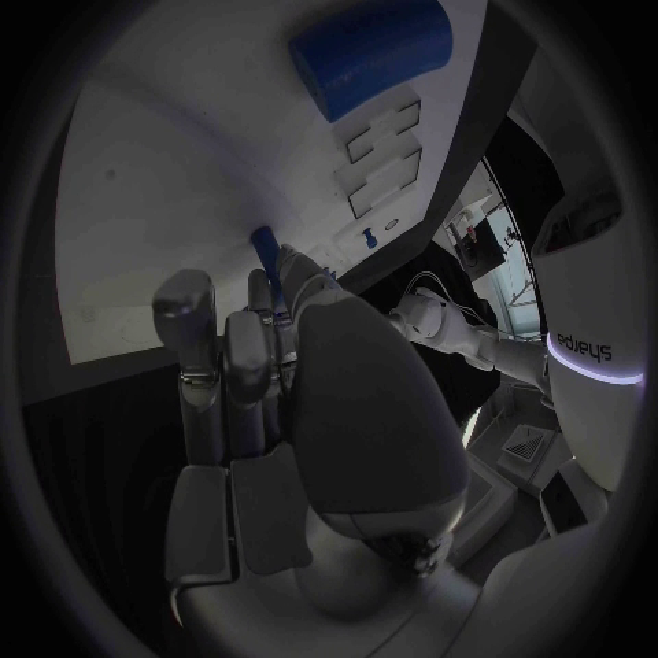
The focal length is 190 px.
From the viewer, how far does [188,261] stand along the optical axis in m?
0.10

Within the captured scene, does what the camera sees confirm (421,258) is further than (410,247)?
Yes

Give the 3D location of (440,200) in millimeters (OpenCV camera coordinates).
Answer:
(205, -179, 258)

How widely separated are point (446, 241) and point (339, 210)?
1.77 meters

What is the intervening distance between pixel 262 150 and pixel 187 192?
0.136ft

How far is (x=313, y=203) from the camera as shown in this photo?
0.14 meters

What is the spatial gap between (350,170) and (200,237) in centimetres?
10.0

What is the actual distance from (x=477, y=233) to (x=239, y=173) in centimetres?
195.4

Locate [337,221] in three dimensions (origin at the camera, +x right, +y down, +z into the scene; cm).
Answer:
(1.4, -8.7, 17.6)

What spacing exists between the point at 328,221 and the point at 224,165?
12.0 cm

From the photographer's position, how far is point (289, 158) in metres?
0.09

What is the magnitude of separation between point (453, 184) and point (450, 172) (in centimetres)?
5.7

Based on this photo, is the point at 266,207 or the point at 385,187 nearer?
the point at 266,207

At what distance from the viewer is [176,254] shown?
8.4cm

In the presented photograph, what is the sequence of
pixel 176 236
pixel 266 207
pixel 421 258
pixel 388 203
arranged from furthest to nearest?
pixel 421 258 > pixel 388 203 > pixel 266 207 > pixel 176 236

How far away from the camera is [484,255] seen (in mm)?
1257

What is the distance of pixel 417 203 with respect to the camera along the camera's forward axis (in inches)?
8.61

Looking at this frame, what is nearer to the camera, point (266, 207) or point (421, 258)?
point (266, 207)

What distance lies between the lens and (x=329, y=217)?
0.16 metres

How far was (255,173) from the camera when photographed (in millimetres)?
81

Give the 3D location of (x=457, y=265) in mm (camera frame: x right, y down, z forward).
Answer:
(1197, -455, 1377)

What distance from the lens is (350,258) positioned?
0.29 m

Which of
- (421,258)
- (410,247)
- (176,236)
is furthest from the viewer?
(421,258)
